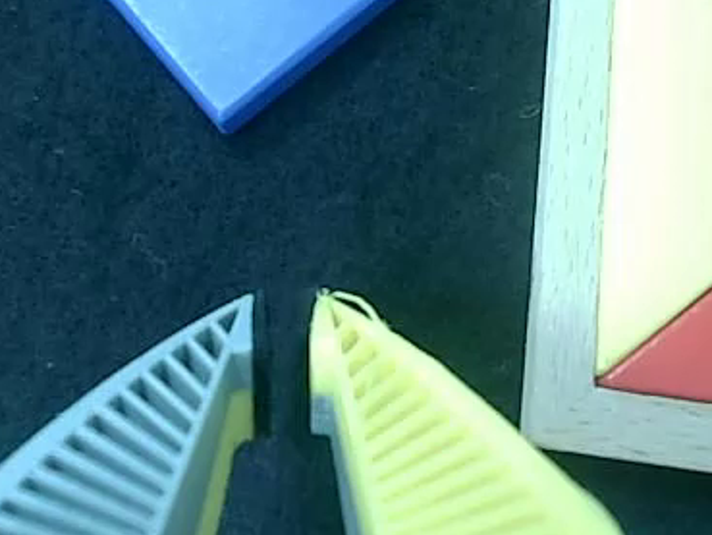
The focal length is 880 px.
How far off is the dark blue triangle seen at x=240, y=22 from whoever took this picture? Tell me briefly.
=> Approximately 149 millimetres.
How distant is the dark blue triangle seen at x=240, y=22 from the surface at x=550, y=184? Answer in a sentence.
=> The distance is about 60 millimetres.
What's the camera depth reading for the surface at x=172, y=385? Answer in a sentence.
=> It's 116 millimetres away.
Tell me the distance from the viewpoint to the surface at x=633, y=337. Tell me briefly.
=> 145 millimetres, roughly.
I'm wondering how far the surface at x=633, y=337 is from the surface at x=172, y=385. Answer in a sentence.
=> The distance is about 74 millimetres.
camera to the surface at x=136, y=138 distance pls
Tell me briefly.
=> Depth: 156 millimetres.
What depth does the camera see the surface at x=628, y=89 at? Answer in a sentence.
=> It's 151 millimetres away.
